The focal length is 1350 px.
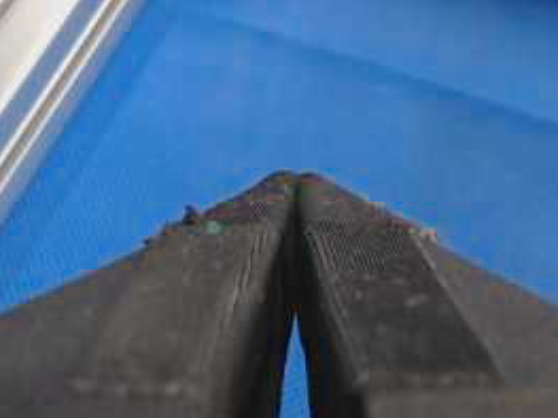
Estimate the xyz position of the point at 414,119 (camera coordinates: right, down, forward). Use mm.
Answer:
(29, -19, 285)

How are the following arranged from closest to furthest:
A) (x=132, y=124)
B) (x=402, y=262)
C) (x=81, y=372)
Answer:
1. (x=81, y=372)
2. (x=402, y=262)
3. (x=132, y=124)

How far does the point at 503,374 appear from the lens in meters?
0.079

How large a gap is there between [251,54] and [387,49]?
0.030 metres

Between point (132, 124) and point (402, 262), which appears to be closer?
point (402, 262)

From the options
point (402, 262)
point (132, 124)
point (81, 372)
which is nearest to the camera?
point (81, 372)

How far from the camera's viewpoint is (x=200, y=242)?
0.112 metres

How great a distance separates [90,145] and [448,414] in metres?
0.211

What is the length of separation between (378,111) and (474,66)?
0.026 metres

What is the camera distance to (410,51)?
0.975 ft

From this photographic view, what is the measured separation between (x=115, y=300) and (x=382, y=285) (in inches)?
0.78

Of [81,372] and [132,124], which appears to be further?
[132,124]

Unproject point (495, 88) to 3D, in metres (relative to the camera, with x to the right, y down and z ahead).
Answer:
(0.047, -0.026, 0.292)

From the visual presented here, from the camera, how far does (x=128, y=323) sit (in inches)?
3.50

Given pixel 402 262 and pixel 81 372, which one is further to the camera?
pixel 402 262

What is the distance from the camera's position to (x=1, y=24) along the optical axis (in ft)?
0.899

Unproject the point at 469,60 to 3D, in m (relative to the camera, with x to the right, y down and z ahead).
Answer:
(0.042, -0.033, 0.297)

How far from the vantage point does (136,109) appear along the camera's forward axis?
28.4 cm

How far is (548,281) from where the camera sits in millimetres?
263

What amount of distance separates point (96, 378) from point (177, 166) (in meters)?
0.198

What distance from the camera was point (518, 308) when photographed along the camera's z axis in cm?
9.3

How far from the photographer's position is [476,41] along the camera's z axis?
30.0cm
